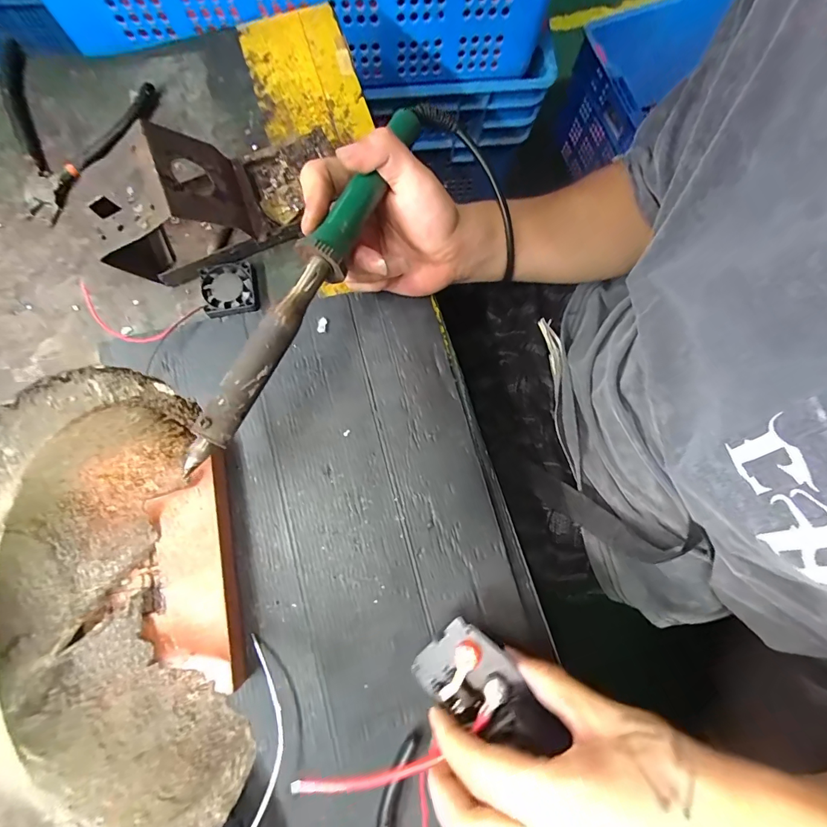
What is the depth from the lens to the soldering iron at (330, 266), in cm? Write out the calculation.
Edge pixels: (440, 109), (183, 470)
Actual size parallel to the image plane: about 26.5 cm
Apparent size = sqrt((440 - 183)^2 + (470 - 109)^2) = 443 px
Focal length: about 410 px
Depth = focal length * actual size / apparent size = 410 * 26.5 / 443 = 24.5 cm
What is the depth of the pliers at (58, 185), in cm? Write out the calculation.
Edge pixels: (9, 38), (53, 225)
Actual size parallel to the image plane: about 15.6 cm
Apparent size = sqrt((53 - 9)^2 + (225 - 38)^2) = 192 px
Depth = focal length * actual size / apparent size = 410 * 15.6 / 192 = 33.3 cm
